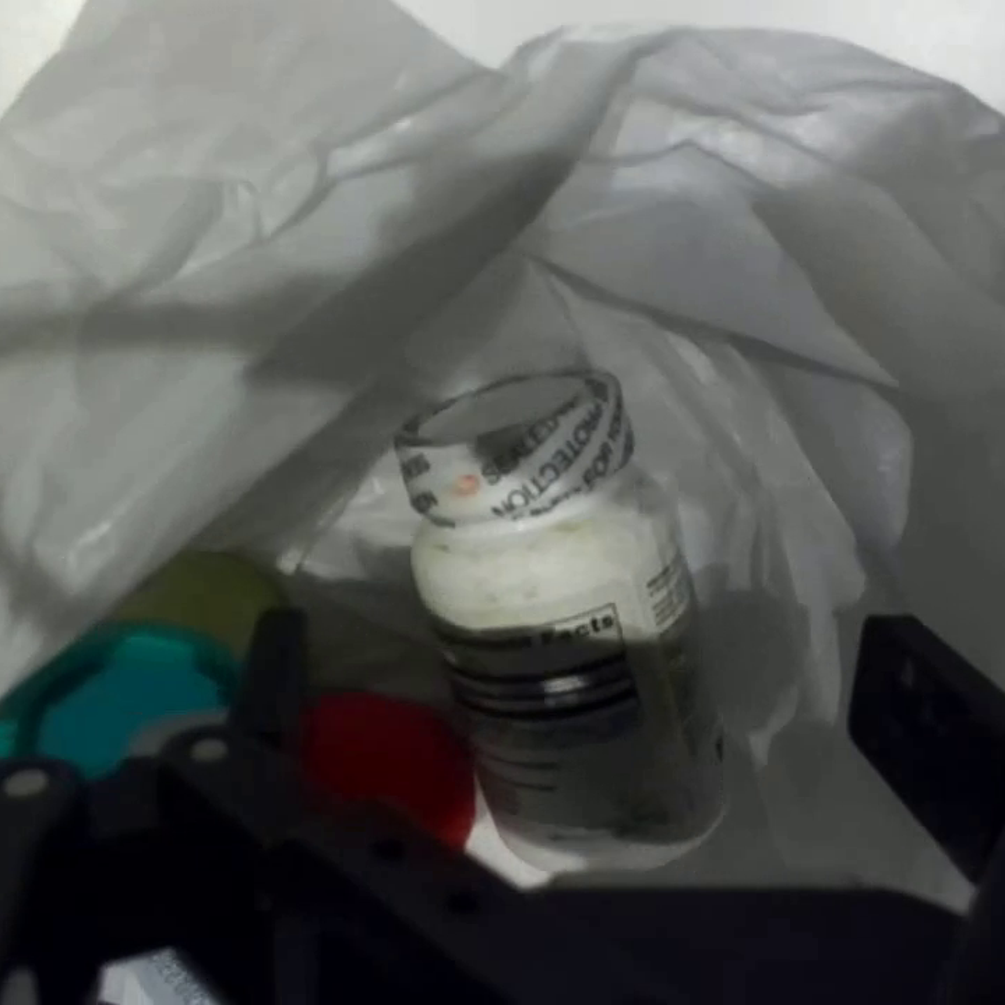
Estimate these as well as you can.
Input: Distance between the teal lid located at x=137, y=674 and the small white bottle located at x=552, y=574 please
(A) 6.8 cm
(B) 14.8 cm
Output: A
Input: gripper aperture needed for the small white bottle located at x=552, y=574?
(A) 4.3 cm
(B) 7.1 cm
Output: A
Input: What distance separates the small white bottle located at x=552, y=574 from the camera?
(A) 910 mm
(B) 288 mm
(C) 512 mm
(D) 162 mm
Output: D
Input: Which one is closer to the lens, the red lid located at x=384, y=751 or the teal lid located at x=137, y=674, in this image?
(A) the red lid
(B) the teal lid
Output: B
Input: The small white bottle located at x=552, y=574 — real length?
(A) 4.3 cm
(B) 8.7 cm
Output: B
